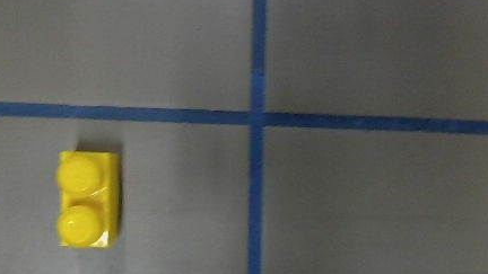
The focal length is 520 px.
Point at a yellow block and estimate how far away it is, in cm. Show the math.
Position in the image: (88, 175)
Endpoints: (88, 152), (88, 247)
Size in the image = 247 − 152 = 95 px
Physical size ≈ 6.1 cm
Depth = focal length × physical size ÷ size in the image = 520 × 6.1 ÷ 95 = 33.4 cm
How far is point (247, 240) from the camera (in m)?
0.381
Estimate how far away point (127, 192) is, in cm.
37.5
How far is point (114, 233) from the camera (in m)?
0.363
